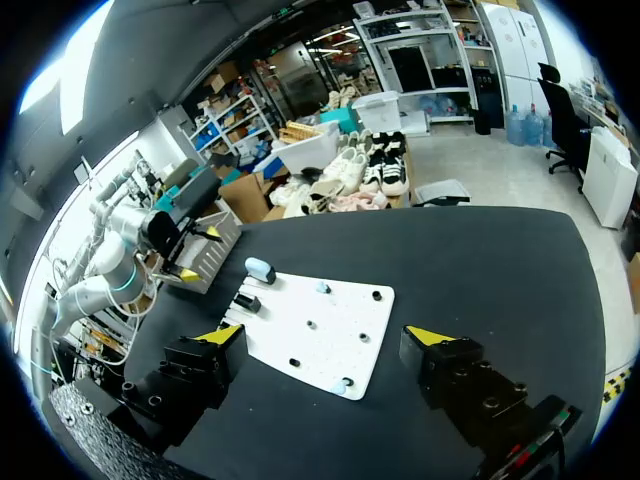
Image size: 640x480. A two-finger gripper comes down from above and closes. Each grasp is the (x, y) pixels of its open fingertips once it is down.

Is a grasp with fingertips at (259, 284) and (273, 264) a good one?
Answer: Yes

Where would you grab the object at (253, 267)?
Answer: [[255, 287], [271, 259]]

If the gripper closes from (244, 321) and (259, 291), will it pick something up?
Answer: Yes

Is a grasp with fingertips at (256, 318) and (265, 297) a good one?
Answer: Yes

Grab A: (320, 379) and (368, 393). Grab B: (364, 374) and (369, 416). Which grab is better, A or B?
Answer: A

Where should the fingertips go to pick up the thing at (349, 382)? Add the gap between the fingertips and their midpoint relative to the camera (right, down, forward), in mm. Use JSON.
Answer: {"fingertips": [[337, 402], [348, 370]], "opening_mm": 43, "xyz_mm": [22, 159, 210]}

